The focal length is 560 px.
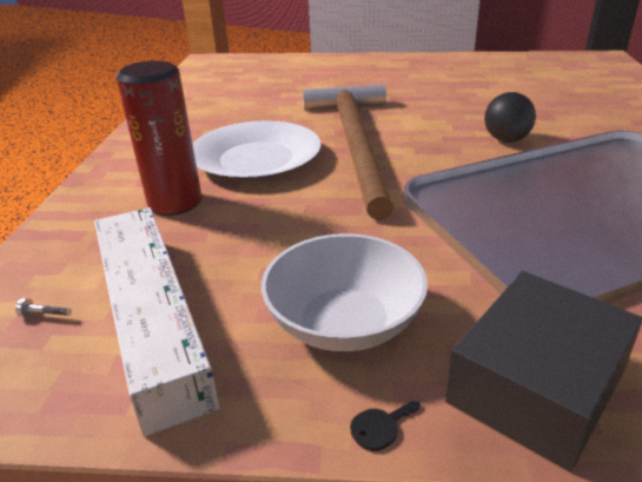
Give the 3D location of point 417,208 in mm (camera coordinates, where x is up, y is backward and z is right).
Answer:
(31, -518, 89)

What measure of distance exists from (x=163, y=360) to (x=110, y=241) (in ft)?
0.482

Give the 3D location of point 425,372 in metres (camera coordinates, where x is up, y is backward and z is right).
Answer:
(-0.085, -0.363, 0.068)

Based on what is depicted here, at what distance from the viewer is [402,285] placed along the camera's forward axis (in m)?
0.411

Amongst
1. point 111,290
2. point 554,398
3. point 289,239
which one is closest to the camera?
point 554,398

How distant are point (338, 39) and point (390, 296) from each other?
1693mm

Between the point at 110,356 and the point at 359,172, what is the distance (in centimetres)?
28.7

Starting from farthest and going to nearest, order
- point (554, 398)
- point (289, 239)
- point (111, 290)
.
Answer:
1. point (289, 239)
2. point (111, 290)
3. point (554, 398)

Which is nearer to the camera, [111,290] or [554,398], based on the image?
[554,398]

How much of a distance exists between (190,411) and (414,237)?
0.246 metres

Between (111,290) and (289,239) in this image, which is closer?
(111,290)

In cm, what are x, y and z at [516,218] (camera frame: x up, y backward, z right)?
(2.0, -50.6, 17.7)

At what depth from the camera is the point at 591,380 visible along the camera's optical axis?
0.294m

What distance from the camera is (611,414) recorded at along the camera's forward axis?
0.330 meters

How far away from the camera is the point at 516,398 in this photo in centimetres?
30.2

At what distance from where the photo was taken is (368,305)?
0.414 meters

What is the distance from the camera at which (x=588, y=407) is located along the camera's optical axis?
28.0 centimetres

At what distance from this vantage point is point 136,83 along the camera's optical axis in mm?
464

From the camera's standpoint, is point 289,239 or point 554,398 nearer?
point 554,398

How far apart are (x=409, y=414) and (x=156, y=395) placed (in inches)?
5.79

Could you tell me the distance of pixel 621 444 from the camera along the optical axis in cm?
31.3

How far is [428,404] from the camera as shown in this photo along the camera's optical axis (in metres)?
0.342

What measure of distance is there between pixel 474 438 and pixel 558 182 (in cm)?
33.0
